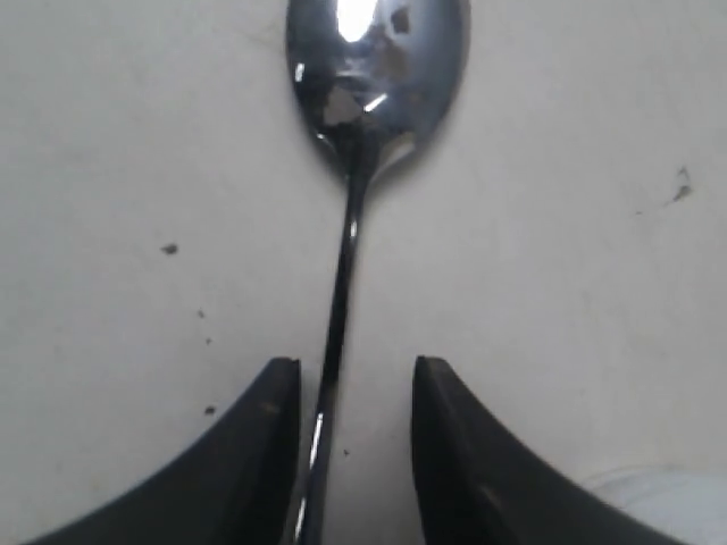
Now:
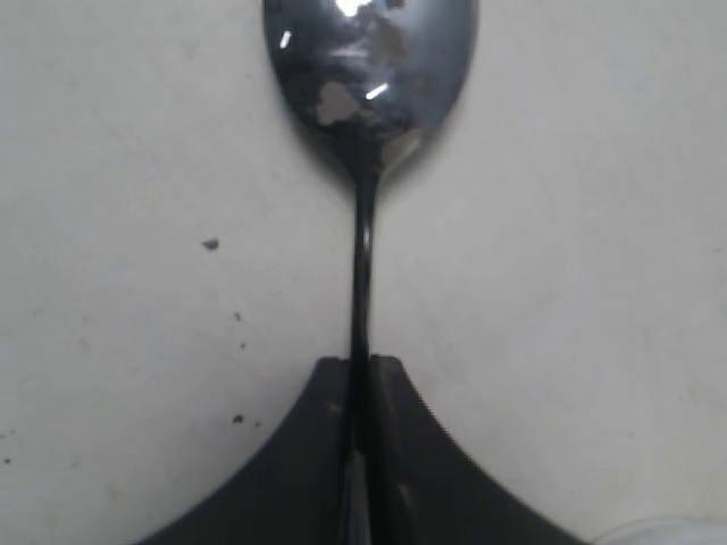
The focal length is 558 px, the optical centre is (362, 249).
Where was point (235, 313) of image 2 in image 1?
[197, 311]
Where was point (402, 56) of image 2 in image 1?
moved
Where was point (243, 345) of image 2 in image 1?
[209, 341]
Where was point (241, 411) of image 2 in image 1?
[212, 403]
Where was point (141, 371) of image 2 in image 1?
[113, 375]
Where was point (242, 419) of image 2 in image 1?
[213, 410]
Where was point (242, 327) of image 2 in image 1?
[205, 323]
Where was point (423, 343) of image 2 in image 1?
[377, 323]
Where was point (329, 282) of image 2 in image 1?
[283, 273]
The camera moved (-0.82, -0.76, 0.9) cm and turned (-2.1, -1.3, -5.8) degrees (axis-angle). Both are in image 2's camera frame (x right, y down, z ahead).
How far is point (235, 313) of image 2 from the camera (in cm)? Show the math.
Match in image 1: (197, 311)
Lens distortion: small
Corrected for the turn = (197, 311) rotated by (2.1, 1.3, 5.8) degrees = (207, 274)
Parallax in y = 274 - 313 = -39 px
Pixels from centre = 274 - 249 = 25 px
Depth = (focal length * move down - pixels from centre * move ahead) / parallax = (558 * (-0.76) - 25 * 0.9) / (-39) = (-424.08 - 22.5) / (-39) = -446.58 / (-39) = 11.5 cm
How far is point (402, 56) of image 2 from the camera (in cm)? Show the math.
Match in image 1: it moved, so can't triangulate
Depth by eye ≈ 9.9 cm
